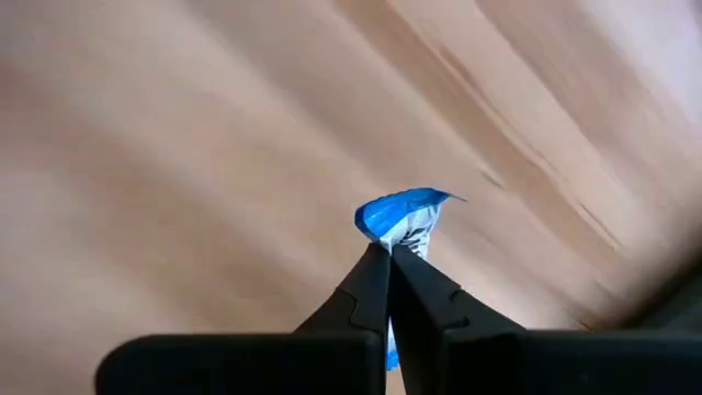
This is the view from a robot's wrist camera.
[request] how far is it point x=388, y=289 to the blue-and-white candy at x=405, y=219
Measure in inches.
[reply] 1.4
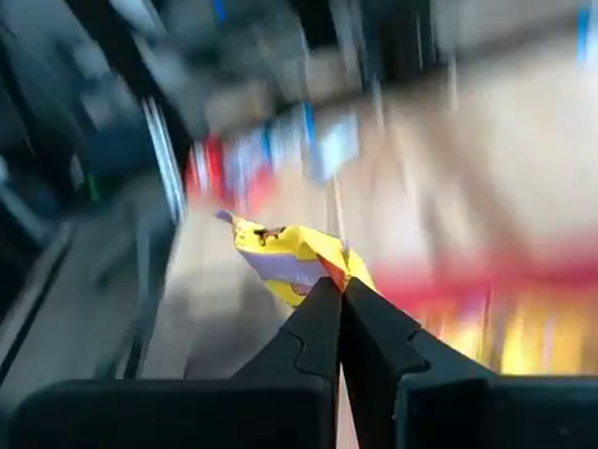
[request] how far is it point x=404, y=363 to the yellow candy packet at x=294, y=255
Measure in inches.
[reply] 2.4
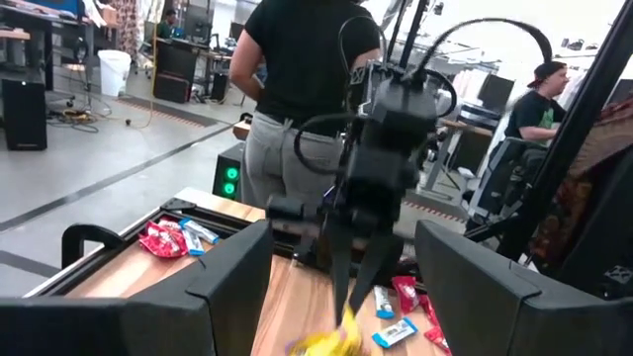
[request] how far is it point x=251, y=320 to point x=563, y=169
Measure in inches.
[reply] 26.1
